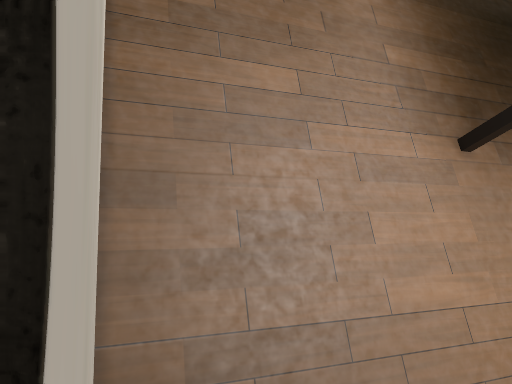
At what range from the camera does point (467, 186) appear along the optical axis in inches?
64.98

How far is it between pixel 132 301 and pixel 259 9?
4.098ft

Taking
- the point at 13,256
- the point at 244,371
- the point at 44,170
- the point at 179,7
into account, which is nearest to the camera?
the point at 13,256

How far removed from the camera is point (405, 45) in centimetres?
188.7

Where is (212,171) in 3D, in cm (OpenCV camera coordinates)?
(-13.9, -6.5, 124.0)

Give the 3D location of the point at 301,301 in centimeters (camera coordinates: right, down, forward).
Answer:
(13.8, 33.1, 117.7)

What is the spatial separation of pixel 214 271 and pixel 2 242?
2.855 ft

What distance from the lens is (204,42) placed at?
1437 millimetres

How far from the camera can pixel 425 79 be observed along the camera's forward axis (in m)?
1.84

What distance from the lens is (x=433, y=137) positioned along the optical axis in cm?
169.5

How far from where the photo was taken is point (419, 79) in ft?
5.98

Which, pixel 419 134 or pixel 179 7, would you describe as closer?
pixel 179 7

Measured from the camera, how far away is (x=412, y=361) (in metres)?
1.23

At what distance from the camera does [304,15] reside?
5.586ft

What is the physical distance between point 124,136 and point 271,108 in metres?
0.54

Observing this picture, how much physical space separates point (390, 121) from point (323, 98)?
12.56 inches

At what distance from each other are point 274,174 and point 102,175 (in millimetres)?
543

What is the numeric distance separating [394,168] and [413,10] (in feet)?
3.37

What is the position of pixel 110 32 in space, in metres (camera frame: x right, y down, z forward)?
(-0.488, -0.535, 1.306)

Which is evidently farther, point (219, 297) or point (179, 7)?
point (179, 7)

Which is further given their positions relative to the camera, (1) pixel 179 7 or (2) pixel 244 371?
(1) pixel 179 7

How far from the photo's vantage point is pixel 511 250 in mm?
1595

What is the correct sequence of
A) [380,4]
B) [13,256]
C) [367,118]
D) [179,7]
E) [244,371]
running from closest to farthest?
[13,256]
[244,371]
[179,7]
[367,118]
[380,4]
